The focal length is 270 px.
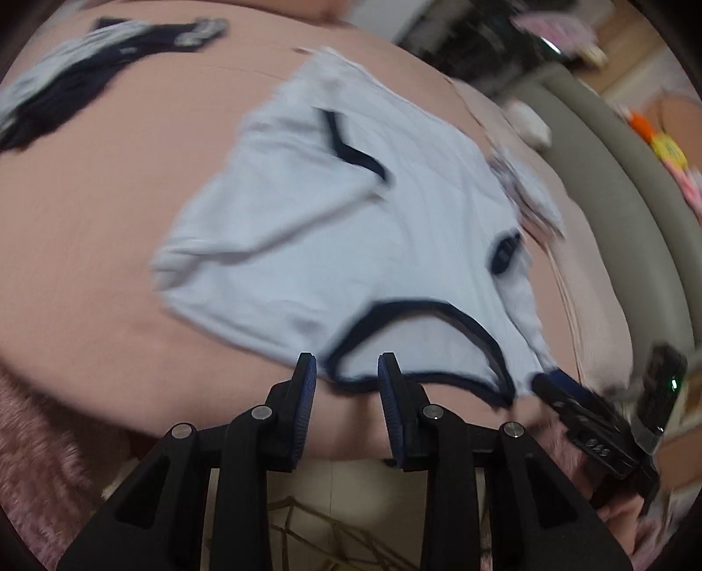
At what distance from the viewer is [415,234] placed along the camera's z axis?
238mm

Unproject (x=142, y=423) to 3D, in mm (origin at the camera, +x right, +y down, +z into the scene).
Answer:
(-100, 65, 92)

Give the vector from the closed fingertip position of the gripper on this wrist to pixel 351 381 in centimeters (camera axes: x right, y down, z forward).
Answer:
(0.4, 1.6, 1.8)

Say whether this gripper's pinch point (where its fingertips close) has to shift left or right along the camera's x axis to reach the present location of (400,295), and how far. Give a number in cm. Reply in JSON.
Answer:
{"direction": "right", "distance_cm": 4.2}

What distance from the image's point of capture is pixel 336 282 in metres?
0.177

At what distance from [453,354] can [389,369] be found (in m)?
0.120

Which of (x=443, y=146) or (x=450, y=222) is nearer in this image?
(x=450, y=222)

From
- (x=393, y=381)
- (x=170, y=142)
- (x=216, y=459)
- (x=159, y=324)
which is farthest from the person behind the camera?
(x=170, y=142)

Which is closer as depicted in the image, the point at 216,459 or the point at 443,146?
the point at 216,459

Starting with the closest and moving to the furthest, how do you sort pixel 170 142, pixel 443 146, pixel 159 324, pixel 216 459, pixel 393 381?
pixel 216 459 < pixel 393 381 < pixel 159 324 < pixel 170 142 < pixel 443 146

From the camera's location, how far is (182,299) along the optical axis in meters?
0.126

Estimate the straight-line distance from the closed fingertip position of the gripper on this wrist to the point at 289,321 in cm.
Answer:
4.2

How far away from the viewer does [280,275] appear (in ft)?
0.527

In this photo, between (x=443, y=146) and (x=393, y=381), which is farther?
(x=443, y=146)

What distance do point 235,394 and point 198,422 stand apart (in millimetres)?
25

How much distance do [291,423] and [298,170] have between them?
0.191 meters

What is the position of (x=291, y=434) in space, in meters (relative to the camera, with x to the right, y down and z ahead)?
(-0.016, 0.042, 0.070)

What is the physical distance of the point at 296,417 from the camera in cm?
7.7

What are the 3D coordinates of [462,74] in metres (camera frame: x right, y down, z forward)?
(0.938, -1.732, 1.464)

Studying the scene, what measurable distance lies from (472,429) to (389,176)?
250mm

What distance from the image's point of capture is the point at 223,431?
6.8 cm

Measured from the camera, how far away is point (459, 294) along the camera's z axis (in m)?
0.231

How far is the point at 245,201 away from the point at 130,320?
10.8 cm

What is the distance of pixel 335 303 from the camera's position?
0.170 m

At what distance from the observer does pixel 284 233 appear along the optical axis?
173mm

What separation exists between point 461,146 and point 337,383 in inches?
18.81

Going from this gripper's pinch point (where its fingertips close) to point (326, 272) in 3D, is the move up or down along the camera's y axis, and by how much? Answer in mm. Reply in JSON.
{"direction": "up", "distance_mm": 47}
